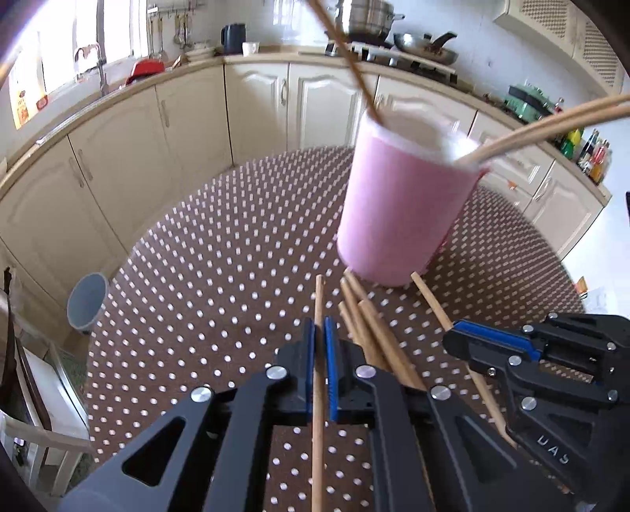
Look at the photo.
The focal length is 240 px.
range offset the surface at (278, 257) behind the surface at (502, 369)	0.109 m
camera range gap the surface at (149, 219) over the surface at (353, 329)	0.829 m
the surface at (352, 188) distance from viewpoint	0.153 m
the surface at (390, 291) distance from lens	0.181 m
the surface at (400, 244) depth	0.147 m
dist the surface at (352, 188) to the surface at (502, 369)	0.138 m
